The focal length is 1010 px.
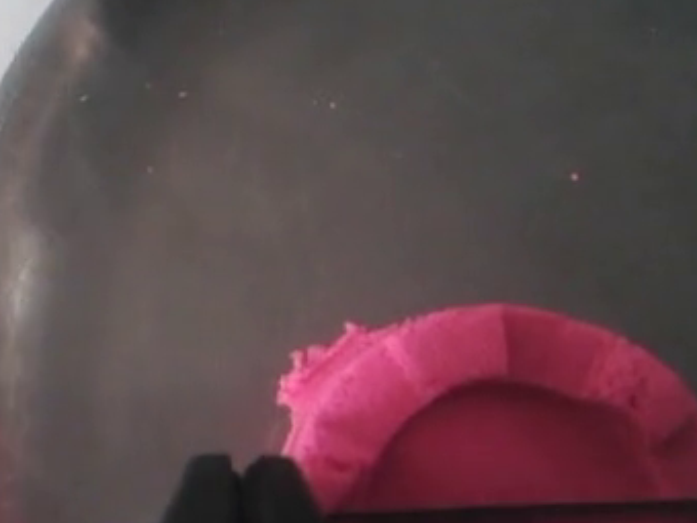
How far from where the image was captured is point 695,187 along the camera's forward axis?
17.8 cm

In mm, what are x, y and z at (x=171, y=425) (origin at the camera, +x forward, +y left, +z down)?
(160, 28, 26)

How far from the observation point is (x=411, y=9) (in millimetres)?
182

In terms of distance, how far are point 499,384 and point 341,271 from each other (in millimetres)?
44

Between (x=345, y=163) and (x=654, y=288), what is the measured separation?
0.054m

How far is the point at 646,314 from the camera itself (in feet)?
0.563

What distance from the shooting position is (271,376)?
16.4 cm

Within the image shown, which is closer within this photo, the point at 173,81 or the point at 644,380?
the point at 644,380

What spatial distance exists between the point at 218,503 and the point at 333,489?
3.0cm

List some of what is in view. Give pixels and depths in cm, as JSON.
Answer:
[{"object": "knife", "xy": [601, 521], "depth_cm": 12.8}]

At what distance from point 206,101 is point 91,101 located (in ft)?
0.065

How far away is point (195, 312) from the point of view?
6.50 inches

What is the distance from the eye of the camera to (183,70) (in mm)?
174

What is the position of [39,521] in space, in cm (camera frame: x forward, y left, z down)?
(14.9, 4.7, 3.9)

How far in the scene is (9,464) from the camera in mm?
149

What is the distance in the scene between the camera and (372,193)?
0.569 feet

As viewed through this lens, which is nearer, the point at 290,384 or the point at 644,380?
the point at 644,380

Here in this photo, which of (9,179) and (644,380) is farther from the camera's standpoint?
(9,179)
